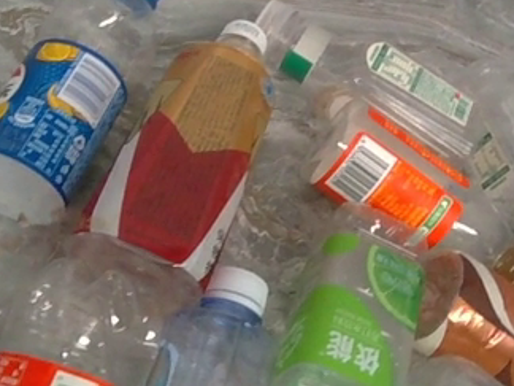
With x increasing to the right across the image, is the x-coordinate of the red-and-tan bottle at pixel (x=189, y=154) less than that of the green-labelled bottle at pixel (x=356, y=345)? Yes
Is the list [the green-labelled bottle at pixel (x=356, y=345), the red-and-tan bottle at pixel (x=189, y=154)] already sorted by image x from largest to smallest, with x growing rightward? Yes
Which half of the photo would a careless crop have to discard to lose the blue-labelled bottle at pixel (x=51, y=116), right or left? Left
